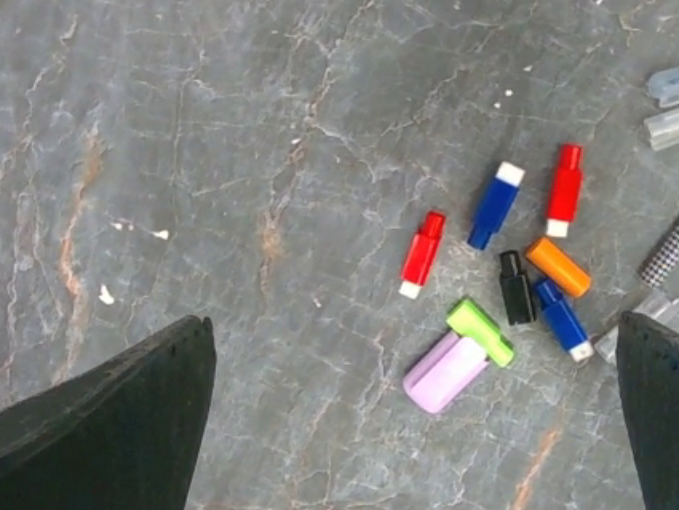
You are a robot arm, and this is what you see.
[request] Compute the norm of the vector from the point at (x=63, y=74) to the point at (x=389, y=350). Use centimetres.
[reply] It's about 21.1 centimetres.
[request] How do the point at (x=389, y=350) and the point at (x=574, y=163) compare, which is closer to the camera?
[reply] The point at (x=574, y=163) is closest.
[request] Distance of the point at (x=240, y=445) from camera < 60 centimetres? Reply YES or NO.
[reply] YES
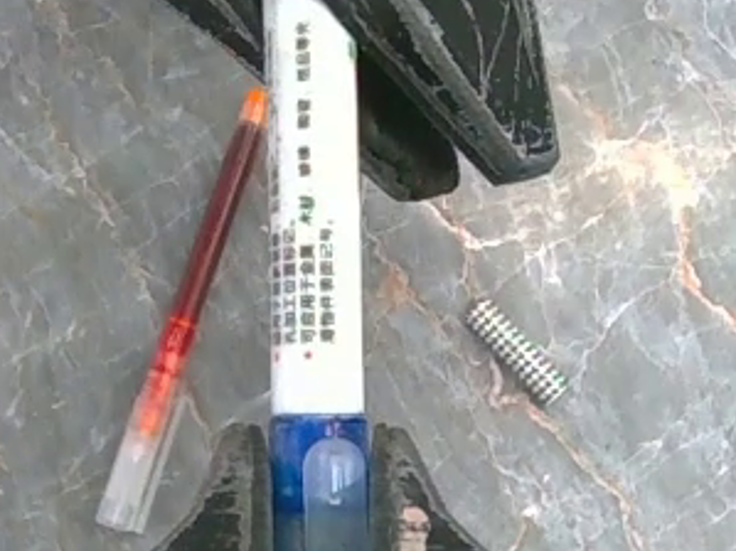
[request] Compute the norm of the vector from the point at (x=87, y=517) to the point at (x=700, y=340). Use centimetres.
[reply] It's about 19.2 centimetres.
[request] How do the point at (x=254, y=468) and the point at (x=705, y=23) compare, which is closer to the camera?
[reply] The point at (x=254, y=468) is closest.
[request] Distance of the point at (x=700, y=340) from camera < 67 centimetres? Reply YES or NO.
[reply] YES
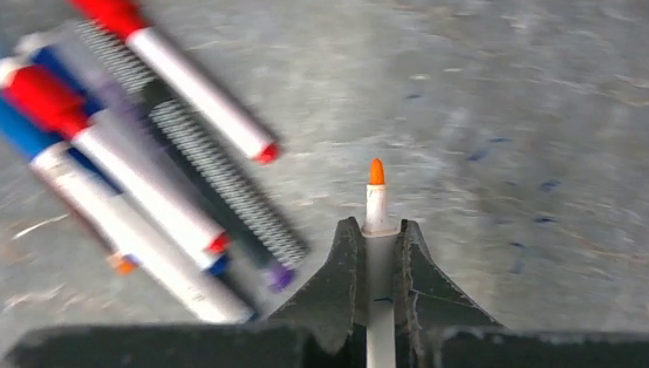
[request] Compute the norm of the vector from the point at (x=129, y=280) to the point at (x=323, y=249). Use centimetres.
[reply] It's about 10.2 centimetres.
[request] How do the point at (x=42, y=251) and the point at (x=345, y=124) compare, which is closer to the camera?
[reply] The point at (x=345, y=124) is closest.
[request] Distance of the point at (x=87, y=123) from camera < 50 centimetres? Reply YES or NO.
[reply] YES
